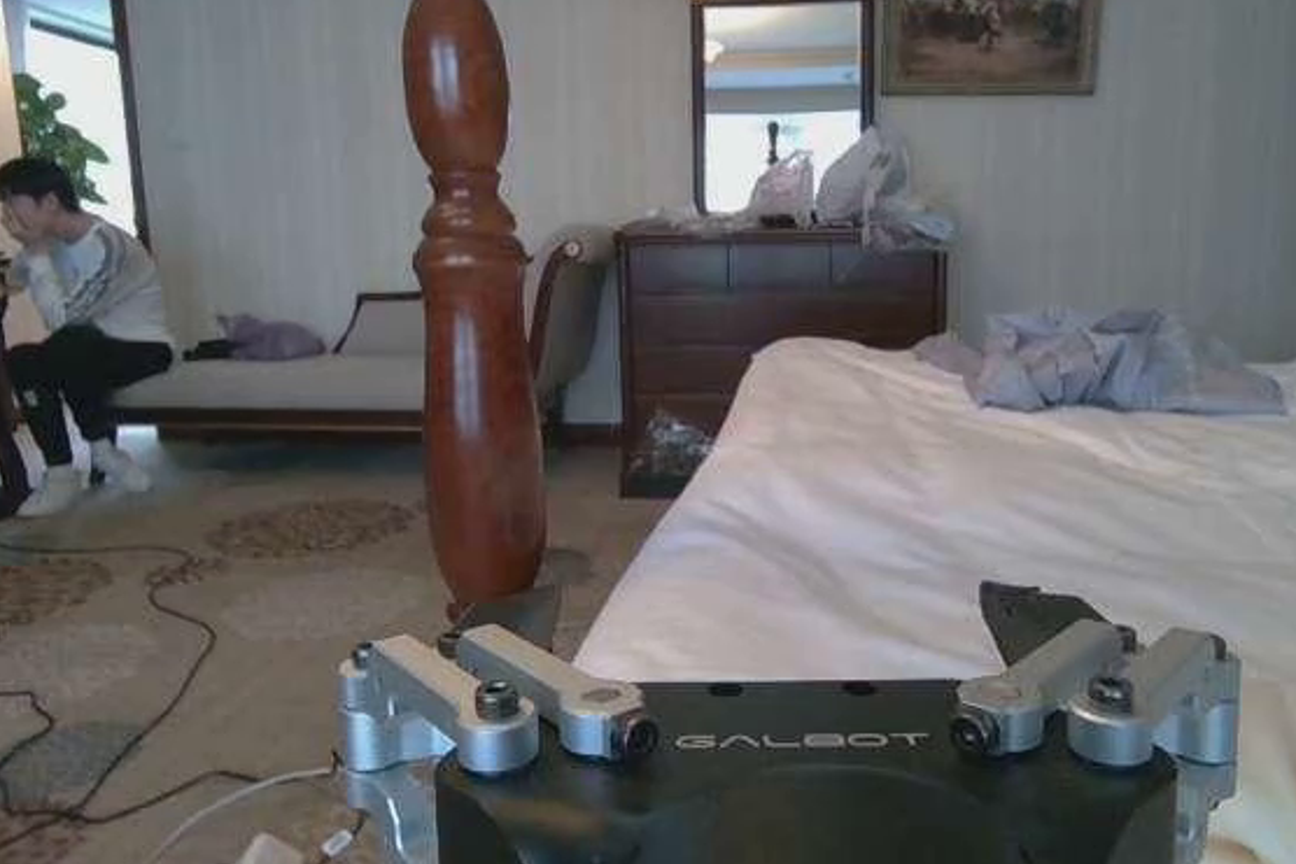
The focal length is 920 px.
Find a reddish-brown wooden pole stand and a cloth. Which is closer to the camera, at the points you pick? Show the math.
Reddish-brown wooden pole stand: at (483, 473), depth ≈ 72.5 cm
Cloth: at (96, 280), depth ≈ 303.1 cm
Compare the depths: 72.5 < 303.1
Closer to the camera: reddish-brown wooden pole stand
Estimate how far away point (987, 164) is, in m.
3.593
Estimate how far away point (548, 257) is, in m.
3.046
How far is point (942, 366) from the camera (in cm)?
152.1
